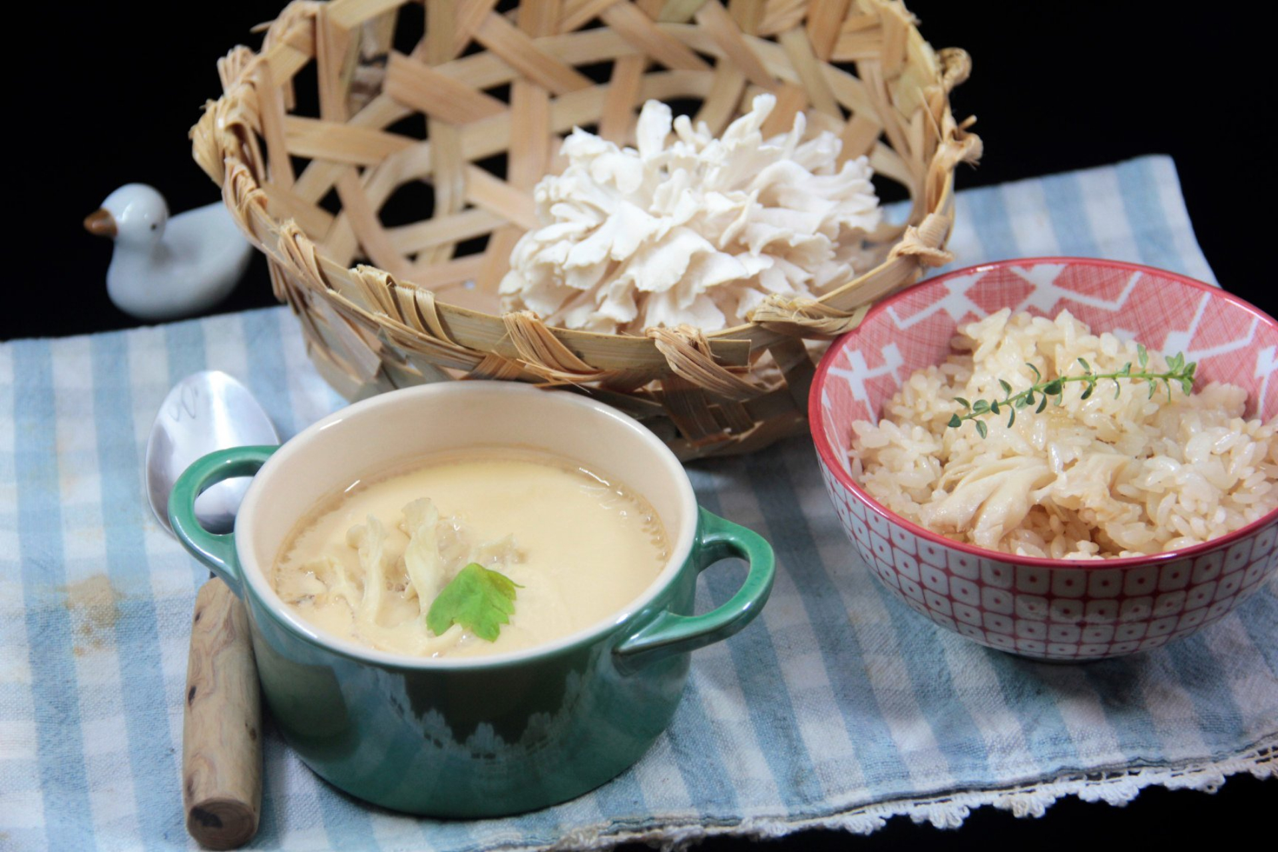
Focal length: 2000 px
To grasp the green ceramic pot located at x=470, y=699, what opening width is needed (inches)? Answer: about 3.7 inches
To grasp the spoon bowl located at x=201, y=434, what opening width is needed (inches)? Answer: about 1.4 inches
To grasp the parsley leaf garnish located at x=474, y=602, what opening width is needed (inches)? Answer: about 0.9 inches
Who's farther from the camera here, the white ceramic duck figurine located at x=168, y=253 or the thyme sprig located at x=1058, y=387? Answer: the white ceramic duck figurine
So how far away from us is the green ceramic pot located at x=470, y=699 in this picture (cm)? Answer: about 41.5 centimeters
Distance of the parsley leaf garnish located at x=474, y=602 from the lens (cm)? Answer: about 43.5 centimeters
